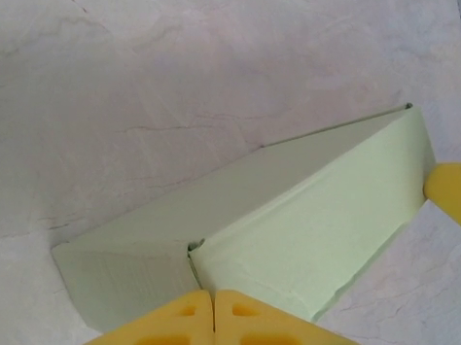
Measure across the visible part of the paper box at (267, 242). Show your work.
Physical size ≈ 16.8 cm
Opposite edges: (92, 327), (434, 163)
Size in the image = √((434 - 92)² + (327 - 163)²) = 379 px
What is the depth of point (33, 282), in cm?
16.0
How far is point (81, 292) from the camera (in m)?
0.156
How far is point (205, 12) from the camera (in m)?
0.248
